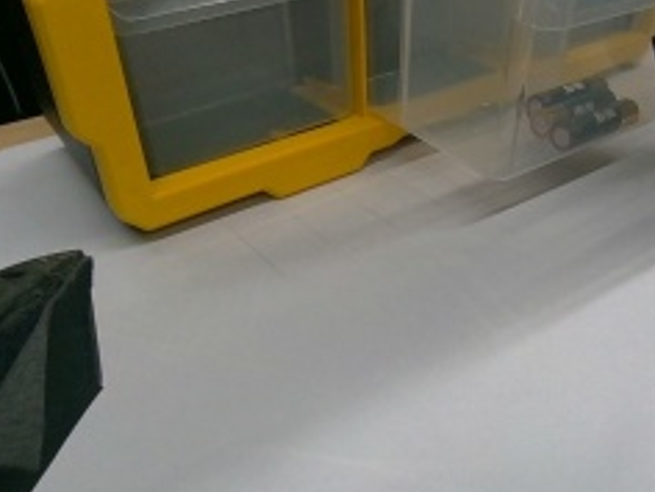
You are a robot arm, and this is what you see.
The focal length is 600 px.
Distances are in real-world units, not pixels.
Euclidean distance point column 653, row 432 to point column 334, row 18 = 217 mm
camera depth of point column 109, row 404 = 198 mm
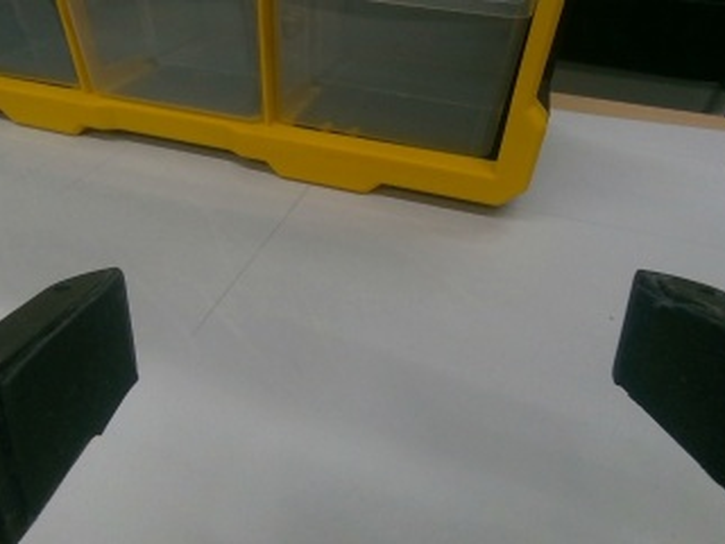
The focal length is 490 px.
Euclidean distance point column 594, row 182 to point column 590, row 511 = 192 mm
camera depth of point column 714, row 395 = 75 mm
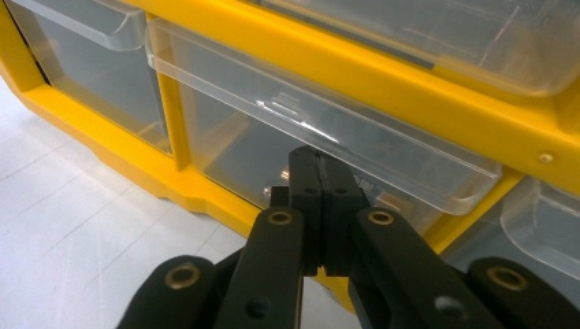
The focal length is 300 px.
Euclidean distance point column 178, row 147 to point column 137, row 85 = 33 mm
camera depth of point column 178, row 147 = 145 mm
